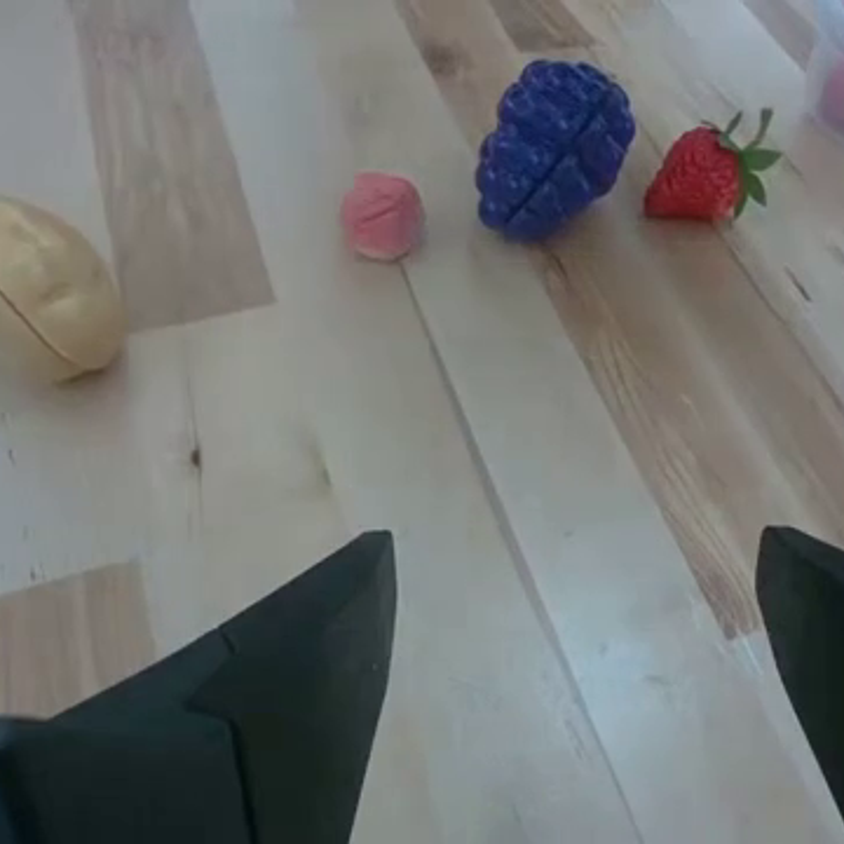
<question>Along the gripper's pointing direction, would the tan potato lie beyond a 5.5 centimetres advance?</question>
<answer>Yes</answer>
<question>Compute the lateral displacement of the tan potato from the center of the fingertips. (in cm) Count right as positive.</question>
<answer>-13.6</answer>
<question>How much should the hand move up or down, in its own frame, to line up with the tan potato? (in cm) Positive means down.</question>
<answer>-2.2</answer>
